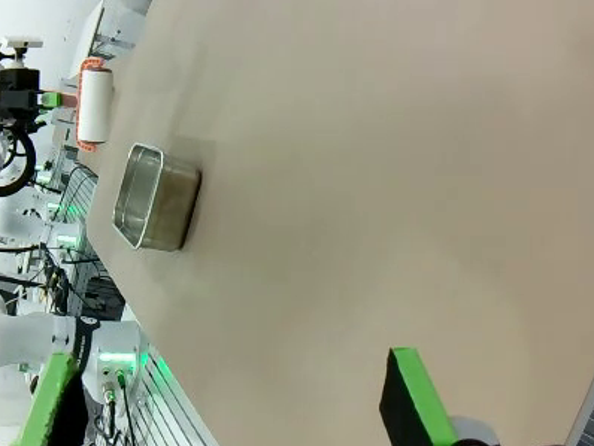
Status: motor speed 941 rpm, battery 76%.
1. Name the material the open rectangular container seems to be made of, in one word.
Metal
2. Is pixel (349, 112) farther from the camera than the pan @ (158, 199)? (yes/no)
No.
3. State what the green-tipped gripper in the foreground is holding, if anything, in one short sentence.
The gripper is open and holding nothing.
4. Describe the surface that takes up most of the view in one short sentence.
It is a plain, flat tan tabletop.
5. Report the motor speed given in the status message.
941 rpm
